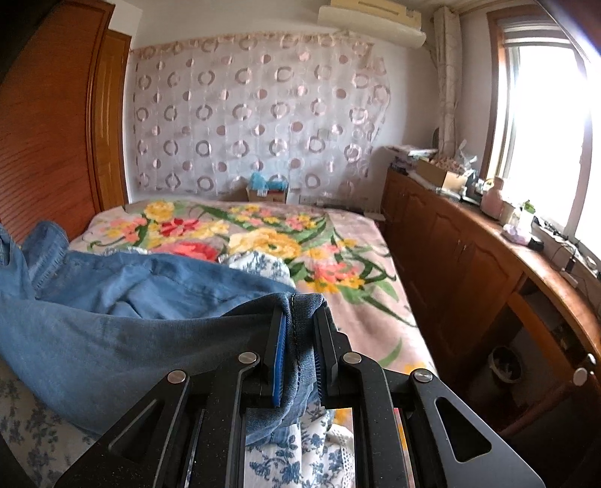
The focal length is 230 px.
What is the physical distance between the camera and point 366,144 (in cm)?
167.6

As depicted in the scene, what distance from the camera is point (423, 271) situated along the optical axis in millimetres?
1298

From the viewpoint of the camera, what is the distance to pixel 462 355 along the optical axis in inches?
33.35

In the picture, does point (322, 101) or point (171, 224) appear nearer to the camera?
point (171, 224)

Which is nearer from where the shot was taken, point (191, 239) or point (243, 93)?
point (191, 239)

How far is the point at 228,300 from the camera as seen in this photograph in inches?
9.90

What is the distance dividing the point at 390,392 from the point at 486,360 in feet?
3.792

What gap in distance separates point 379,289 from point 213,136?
5.516 ft

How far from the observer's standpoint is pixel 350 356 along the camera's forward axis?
0.075 metres

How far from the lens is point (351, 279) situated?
0.767 meters

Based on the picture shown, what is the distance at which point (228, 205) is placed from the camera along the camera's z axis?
1214 millimetres

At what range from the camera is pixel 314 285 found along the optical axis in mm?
724

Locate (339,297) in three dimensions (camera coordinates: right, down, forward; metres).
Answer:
(0.122, 0.120, 0.683)

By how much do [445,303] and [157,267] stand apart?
1.283 meters

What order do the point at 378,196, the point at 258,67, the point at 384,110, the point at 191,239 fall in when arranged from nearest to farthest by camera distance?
the point at 191,239, the point at 258,67, the point at 384,110, the point at 378,196

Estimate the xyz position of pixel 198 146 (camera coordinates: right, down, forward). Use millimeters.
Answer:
(-813, -910, 1629)

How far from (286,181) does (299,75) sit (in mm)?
902
